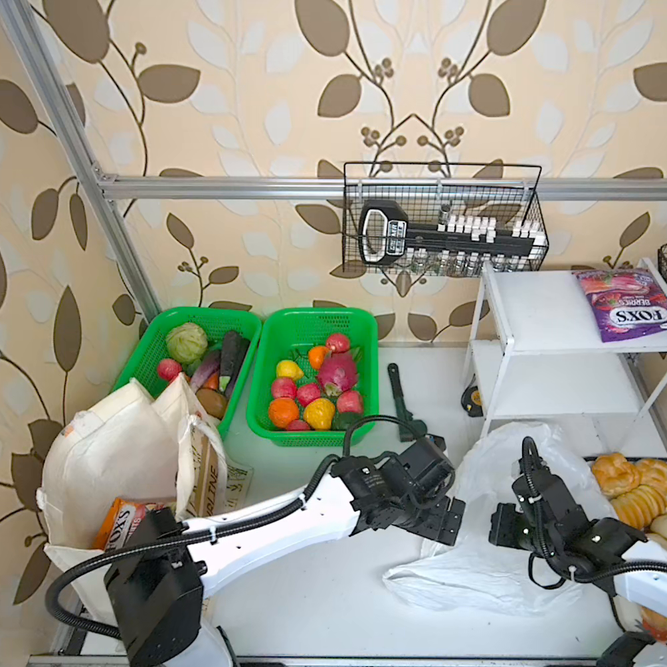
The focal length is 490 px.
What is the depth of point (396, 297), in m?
1.150
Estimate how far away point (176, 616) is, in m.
0.419
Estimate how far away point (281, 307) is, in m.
1.182
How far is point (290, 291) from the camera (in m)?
1.137
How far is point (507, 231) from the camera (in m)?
0.835
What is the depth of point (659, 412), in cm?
115.2
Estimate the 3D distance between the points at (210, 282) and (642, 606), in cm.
101.6
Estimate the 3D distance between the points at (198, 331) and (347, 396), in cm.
39.5
